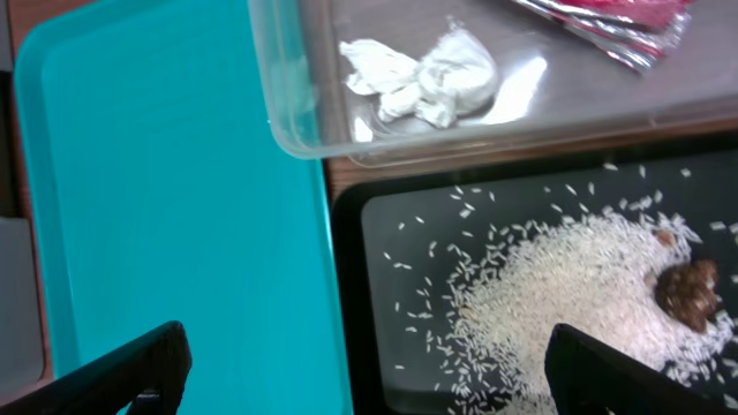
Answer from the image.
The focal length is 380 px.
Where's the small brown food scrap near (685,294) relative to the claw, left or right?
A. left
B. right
B
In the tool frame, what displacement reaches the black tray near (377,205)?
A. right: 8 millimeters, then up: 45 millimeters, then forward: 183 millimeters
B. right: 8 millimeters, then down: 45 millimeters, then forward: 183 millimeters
B
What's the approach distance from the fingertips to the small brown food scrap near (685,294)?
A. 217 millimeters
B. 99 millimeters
B
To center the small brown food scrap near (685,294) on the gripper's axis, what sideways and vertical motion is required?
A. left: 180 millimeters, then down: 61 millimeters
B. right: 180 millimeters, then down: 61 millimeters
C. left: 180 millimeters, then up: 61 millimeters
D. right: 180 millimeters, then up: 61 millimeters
B
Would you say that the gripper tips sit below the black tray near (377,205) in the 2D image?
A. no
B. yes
B
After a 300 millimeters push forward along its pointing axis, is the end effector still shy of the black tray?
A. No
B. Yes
A
